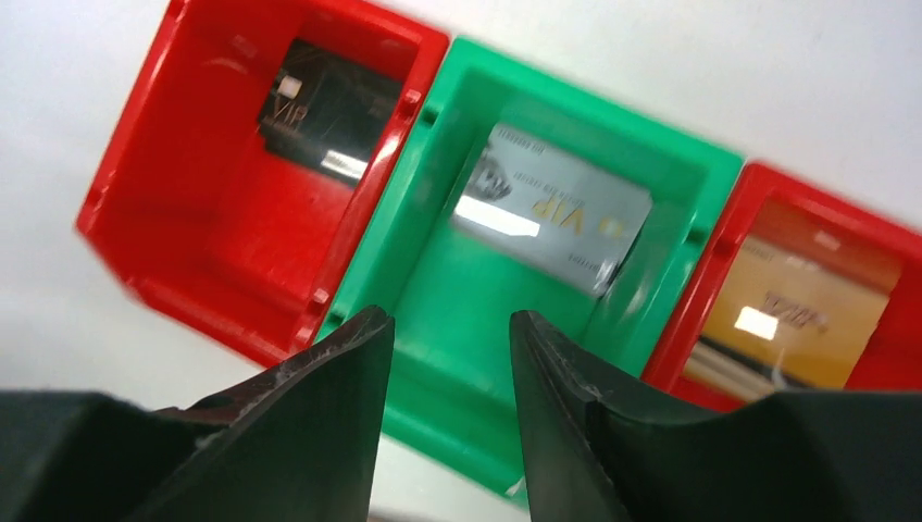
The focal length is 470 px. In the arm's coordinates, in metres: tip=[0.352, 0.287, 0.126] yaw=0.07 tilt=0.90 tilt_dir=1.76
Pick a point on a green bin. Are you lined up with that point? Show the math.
Green bin: at (443, 280)
Spot straight below the gripper: (480, 297)
Error right in the image: about -0.020 m
Error up in the image: about 0.009 m
Image right, in the arm's axes = (cos(yaw), sin(yaw)) = (cos(0.07), sin(0.07)) = (0.998, 0.070)
Image up, in the arm's axes = (-sin(yaw), cos(yaw)) = (-0.070, 0.998)
Move = error right * image right + error up * image up = -0.020 * (0.998, 0.070) + 0.009 * (-0.070, 0.998) = (-0.021, 0.008) m
New position = tip + move = (0.352, 0.287) + (-0.021, 0.008) = (0.331, 0.295) m
Length of the move = sqrt((-0.021)^2 + 0.008^2) = 0.022 m
Lined up (within 0.02 m)? 0.022 >= 0.02, so no
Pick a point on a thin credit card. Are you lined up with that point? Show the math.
Thin credit card: at (331, 100)
Spot straight below the gripper: (480, 297)
Error right in the image: about -0.080 m
Error up in the image: about 0.105 m
Image right, in the arm's axes = (cos(yaw), sin(yaw)) = (cos(0.07), sin(0.07)) = (0.998, 0.070)
Image up, in the arm's axes = (-sin(yaw), cos(yaw)) = (-0.070, 0.998)
Move = error right * image right + error up * image up = -0.080 * (0.998, 0.070) + 0.105 * (-0.070, 0.998) = (-0.087, 0.099) m
New position = tip + move = (0.352, 0.287) + (-0.087, 0.099) = (0.265, 0.386) m
Length of the move = sqrt((-0.087)^2 + 0.099^2) = 0.132 m
Lined up (within 0.02 m)? 0.132 >= 0.02, so no
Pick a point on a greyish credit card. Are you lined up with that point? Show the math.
Greyish credit card: at (551, 209)
Spot straight below the gripper: (480, 297)
Error right in the image: about 0.037 m
Error up in the image: about 0.046 m
Image right, in the arm's axes = (cos(yaw), sin(yaw)) = (cos(0.07), sin(0.07)) = (0.998, 0.070)
Image up, in the arm's axes = (-sin(yaw), cos(yaw)) = (-0.070, 0.998)
Move = error right * image right + error up * image up = 0.037 * (0.998, 0.070) + 0.046 * (-0.070, 0.998) = (0.034, 0.048) m
New position = tip + move = (0.352, 0.287) + (0.034, 0.048) = (0.386, 0.335) m
Length of the move = sqrt(0.034^2 + 0.048^2) = 0.059 m
Lined up (within 0.02 m)? 0.059 >= 0.02, so no
